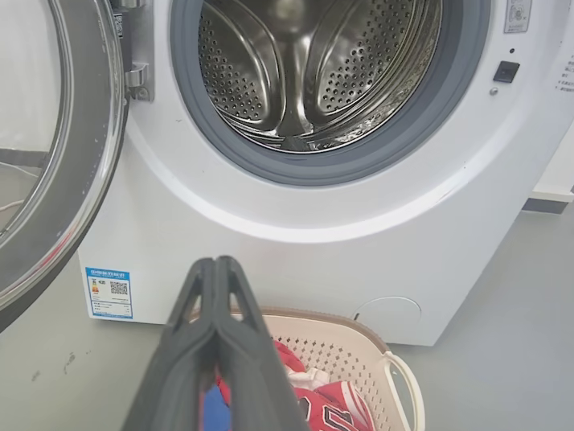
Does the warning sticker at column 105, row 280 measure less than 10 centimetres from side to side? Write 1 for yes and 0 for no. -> 1
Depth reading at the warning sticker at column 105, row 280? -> 62.0 centimetres
